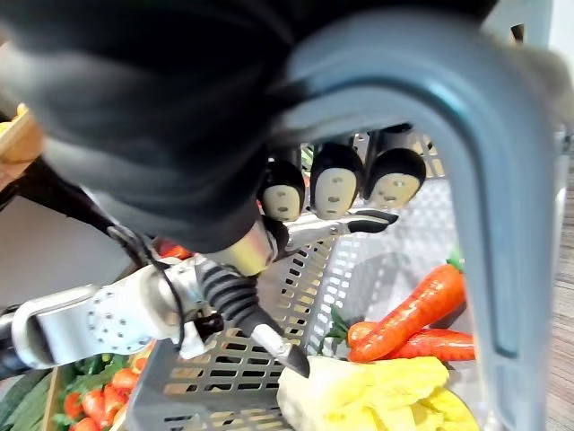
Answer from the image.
Under 4 cm from the camera, the spot at pixel (56, 162)?
(A) Yes
(B) No
Answer:
(B)
quick q: the handle at (484, 197) under 10 cm from the cam?
(A) Yes
(B) No
Answer:
(A)
How much farther into the scene does the spot at pixel (31, 309) lie than the spot at pixel (503, 297)?
(A) 27 cm
(B) 16 cm
(C) 44 cm
Answer:
(B)
Compute the depth of the spot at pixel (195, 244) in camera coordinates.
(A) 15 cm
(B) 8 cm
(C) 29 cm
(D) 4 cm
Answer:
(B)
Estimate the camera's range to the spot at pixel (173, 211).
(A) 3 cm
(B) 7 cm
Answer:
(B)
